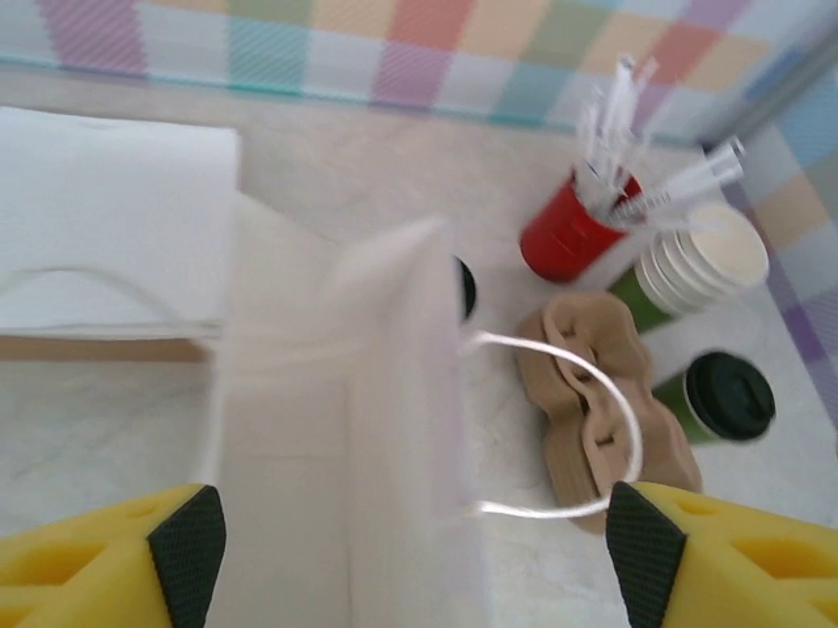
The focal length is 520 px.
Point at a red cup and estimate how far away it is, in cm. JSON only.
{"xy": [563, 241], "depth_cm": 55.7}
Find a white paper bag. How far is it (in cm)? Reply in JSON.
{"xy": [345, 487], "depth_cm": 44.7}
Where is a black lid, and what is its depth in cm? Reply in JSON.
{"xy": [731, 398], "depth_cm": 45.8}
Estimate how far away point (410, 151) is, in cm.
64.2
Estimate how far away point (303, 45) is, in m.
0.58
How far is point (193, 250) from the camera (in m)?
0.43
